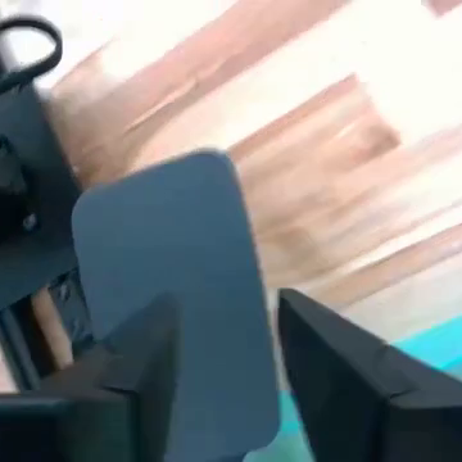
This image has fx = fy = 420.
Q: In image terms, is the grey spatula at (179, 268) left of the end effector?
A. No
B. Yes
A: B.
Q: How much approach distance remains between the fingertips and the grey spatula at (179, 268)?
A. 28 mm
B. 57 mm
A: B.
